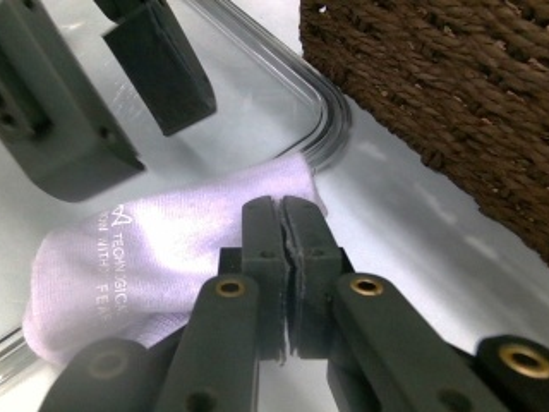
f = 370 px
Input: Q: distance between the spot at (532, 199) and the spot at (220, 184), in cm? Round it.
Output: Somewhere around 10 cm.
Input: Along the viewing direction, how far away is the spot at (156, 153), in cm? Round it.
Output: Its depth is about 16 cm.
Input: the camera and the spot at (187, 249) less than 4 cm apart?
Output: Nope
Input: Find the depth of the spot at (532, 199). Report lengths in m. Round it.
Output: Roughly 0.12 m.
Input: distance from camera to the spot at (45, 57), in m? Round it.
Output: I'd say 0.07 m.
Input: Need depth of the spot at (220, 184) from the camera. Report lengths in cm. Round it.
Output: I'd say 10 cm.
